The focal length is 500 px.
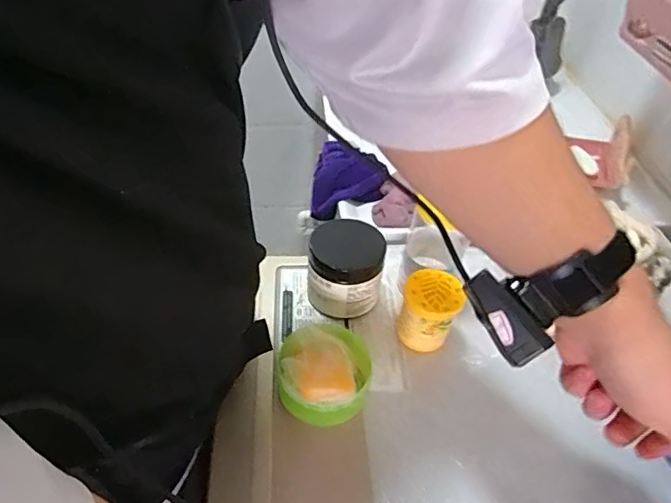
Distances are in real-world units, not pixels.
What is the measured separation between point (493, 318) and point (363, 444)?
21.8cm

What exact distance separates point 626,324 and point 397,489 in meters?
0.256

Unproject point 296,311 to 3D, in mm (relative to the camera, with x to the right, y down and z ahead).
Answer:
(-51, 77, 621)

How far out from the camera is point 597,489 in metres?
0.483

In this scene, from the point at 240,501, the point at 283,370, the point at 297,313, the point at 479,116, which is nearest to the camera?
the point at 479,116

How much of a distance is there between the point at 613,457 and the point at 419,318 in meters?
0.236

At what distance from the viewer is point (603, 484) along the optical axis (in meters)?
0.488

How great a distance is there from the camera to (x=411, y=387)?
21.90 inches

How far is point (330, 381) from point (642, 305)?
0.259 meters

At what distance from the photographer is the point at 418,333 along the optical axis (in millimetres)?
568

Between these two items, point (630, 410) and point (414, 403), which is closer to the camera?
point (630, 410)

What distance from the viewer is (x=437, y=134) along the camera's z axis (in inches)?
12.64

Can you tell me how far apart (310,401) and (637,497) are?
12.39 inches

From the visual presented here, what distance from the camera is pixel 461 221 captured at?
1.238ft

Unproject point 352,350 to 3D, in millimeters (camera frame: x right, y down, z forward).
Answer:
(16, 107, 532)

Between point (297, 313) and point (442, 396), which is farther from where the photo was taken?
point (297, 313)

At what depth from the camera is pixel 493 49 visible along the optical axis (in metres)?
0.306

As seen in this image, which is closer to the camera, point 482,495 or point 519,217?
point 519,217

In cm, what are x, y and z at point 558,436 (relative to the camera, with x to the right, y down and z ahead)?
(22.7, 19.3, 53.1)

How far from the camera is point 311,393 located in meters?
0.473

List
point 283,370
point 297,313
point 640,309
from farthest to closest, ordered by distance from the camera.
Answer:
point 297,313
point 283,370
point 640,309

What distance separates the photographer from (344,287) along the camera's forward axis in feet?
1.894
